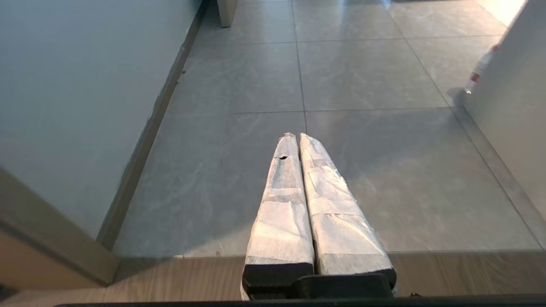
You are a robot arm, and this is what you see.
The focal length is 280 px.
### Is a hallway visible? (yes/no)
Yes.

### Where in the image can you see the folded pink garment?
Not in frame.

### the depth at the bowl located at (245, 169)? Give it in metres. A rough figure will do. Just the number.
Not found.

